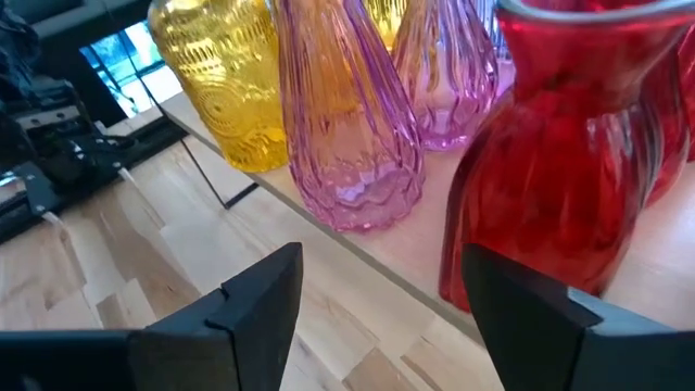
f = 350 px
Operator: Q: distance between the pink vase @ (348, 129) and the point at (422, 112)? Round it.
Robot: Approximately 7 cm
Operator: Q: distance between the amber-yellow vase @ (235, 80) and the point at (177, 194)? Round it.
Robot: Approximately 33 cm
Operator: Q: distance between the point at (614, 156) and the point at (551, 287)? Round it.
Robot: Approximately 3 cm
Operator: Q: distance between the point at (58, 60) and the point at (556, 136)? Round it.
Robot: Approximately 99 cm
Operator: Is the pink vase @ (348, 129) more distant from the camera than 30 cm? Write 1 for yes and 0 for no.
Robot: 0
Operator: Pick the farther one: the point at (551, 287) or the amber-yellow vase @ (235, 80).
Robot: The amber-yellow vase @ (235, 80)
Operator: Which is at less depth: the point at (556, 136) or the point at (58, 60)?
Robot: The point at (556, 136)
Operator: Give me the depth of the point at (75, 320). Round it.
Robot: Approximately 36 cm
